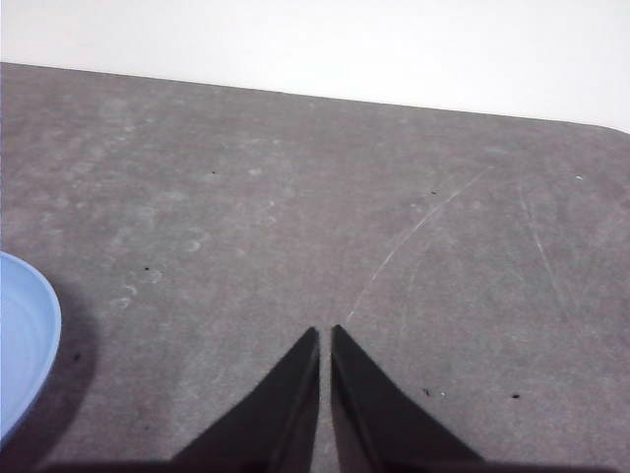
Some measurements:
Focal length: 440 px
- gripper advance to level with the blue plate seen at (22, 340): 110mm
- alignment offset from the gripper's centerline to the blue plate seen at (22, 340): 171mm left, 75mm down
